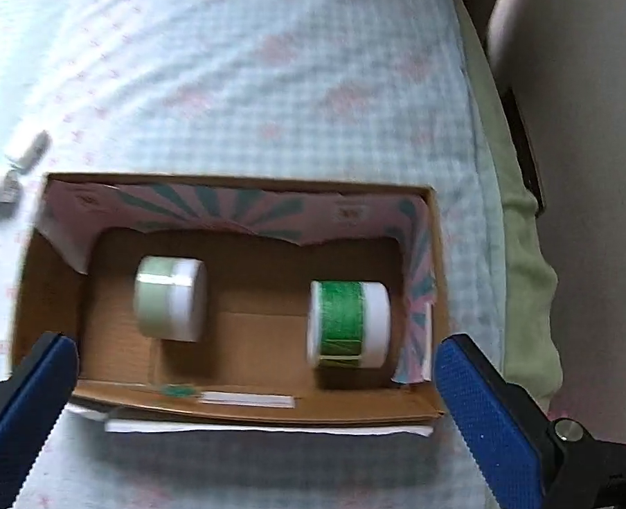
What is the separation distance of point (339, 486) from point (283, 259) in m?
0.210

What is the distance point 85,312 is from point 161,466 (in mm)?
159

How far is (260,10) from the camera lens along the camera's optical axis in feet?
1.581

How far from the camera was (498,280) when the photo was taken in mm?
387

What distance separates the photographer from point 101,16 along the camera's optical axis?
1.545 feet

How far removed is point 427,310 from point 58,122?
445mm

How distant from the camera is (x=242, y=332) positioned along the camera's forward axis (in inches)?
14.35

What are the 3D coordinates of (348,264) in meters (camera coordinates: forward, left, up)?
(0.383, -0.032, -0.010)

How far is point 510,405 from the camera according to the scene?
82 millimetres

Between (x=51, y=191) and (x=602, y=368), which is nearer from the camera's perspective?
(x=51, y=191)

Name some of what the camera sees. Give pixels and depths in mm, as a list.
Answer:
- cardboard box [225, 405]: 273 mm
- pale green jar [171, 298]: 306 mm
- whole bed [253, 76]: 447 mm
- green-labelled jar [347, 323]: 304 mm

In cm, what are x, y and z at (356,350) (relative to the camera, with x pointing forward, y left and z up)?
(30.2, -3.2, -7.0)

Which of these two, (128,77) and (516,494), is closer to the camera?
(516,494)

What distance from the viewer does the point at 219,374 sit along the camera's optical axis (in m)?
0.353

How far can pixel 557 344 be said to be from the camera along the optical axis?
54.4cm

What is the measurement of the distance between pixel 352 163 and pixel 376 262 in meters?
0.106

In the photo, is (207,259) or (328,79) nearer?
(207,259)

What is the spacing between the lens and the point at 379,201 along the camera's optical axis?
0.324m
